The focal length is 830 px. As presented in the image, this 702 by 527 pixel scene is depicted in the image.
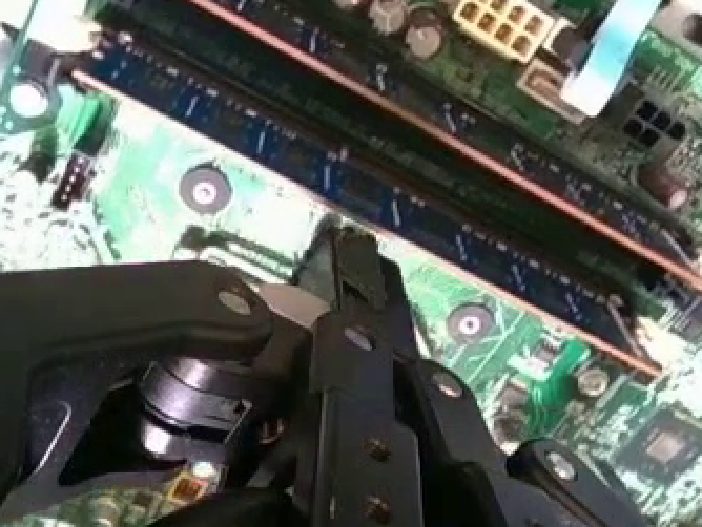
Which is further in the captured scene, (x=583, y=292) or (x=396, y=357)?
(x=583, y=292)

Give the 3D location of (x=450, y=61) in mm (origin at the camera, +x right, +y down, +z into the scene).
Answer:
(21, -43, 180)

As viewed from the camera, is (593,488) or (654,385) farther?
(654,385)

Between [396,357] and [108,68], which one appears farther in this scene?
[108,68]

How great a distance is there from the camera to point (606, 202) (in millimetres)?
186

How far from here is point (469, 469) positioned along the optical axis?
0.099m

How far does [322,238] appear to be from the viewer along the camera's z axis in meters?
0.155

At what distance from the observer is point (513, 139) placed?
182 millimetres

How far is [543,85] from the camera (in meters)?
0.180

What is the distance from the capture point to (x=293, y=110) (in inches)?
7.42

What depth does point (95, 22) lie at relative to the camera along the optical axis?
0.167 metres

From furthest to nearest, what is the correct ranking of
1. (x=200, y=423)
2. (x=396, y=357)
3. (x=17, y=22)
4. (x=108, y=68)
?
(x=17, y=22)
(x=108, y=68)
(x=396, y=357)
(x=200, y=423)

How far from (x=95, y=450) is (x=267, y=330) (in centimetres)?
2.9

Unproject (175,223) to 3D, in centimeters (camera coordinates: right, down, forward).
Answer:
(-4.2, -0.9, 20.0)

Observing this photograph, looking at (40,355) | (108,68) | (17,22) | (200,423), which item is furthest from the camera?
(17,22)

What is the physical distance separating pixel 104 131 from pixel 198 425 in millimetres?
104

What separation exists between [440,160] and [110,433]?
110 millimetres

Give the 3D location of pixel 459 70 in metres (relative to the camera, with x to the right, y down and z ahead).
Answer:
(0.023, -0.041, 0.182)

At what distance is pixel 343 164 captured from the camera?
0.582ft

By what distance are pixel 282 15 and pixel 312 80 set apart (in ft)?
0.064

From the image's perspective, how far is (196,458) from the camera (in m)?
0.106

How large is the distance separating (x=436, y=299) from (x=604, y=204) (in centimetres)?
4.9

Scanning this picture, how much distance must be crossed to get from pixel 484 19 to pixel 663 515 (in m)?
0.161
